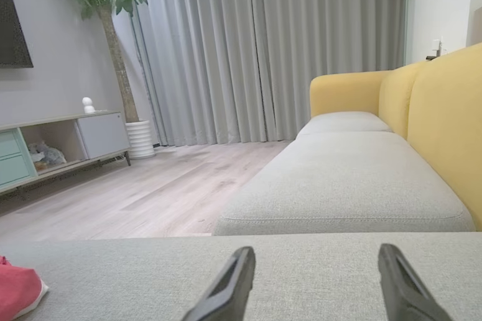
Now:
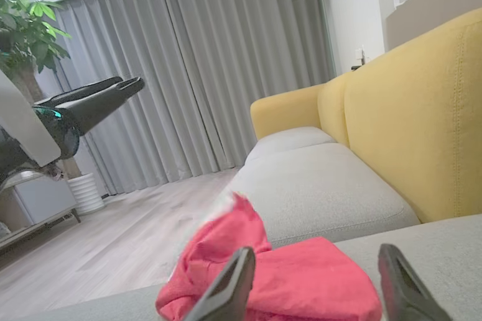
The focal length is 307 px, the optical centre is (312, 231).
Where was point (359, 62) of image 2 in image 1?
[434, 53]
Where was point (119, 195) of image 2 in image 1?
[169, 147]
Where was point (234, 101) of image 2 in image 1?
[295, 74]
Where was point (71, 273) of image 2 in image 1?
[114, 211]
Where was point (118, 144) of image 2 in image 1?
[177, 98]
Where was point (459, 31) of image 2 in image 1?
out of view
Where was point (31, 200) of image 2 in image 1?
[89, 136]
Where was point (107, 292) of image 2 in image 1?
[145, 235]
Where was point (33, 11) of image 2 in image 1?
out of view
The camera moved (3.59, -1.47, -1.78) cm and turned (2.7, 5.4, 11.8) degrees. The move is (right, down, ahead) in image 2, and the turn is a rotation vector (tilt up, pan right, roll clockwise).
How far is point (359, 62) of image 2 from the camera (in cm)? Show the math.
In image 1: (434, 53)
Lens distortion: small
With the camera's turn undone = (434, 53) rotated by (-2.7, -5.4, -11.8) degrees = (364, 59)
Disparity in x = 364 − 359 = 5 px, too small to triangulate
Depth by eye ≈ 218.5 cm
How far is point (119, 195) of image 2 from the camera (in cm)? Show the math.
In image 1: (169, 147)
Lens distortion: small
With the camera's turn undone = (169, 147) rotated by (-2.7, -5.4, -11.8) degrees = (120, 194)
Disparity in x = 120 − 119 = 1 px, too small to triangulate
Depth by eye ≈ 348.1 cm
